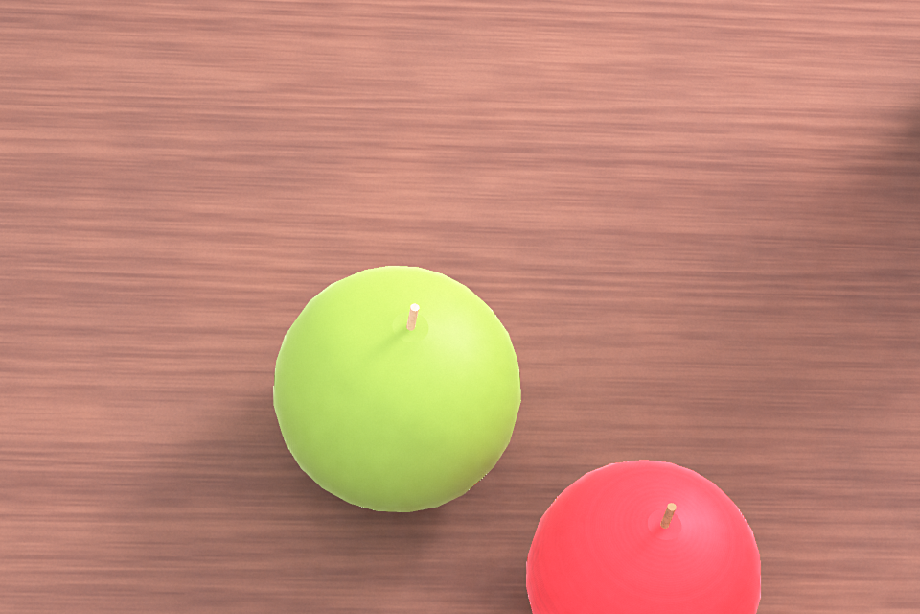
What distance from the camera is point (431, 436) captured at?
0.762 m

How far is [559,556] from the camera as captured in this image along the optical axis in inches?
29.61

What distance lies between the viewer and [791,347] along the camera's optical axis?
863 millimetres

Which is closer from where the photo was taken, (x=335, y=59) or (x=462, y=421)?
(x=462, y=421)

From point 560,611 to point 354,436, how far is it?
77mm

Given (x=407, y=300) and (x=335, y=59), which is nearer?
(x=407, y=300)

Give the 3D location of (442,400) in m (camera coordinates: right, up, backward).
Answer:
(-0.005, -0.027, -0.761)

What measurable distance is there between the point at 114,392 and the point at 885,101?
11.50 inches

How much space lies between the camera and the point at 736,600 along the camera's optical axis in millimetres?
750

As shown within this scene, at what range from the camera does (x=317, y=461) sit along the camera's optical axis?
2.540 feet

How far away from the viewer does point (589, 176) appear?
0.891 metres

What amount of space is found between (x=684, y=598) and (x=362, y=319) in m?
0.122

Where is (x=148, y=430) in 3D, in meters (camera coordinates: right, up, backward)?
(-0.095, -0.038, -0.814)

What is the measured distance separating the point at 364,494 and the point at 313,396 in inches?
1.31

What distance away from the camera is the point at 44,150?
2.845 ft

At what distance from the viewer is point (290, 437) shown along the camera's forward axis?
781 mm

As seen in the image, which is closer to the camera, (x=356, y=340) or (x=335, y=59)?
(x=356, y=340)

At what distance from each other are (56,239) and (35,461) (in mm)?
82

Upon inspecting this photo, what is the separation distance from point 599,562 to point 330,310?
0.355 feet

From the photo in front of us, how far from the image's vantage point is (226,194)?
867 mm

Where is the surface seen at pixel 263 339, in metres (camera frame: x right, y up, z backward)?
(-0.062, -0.010, -0.838)
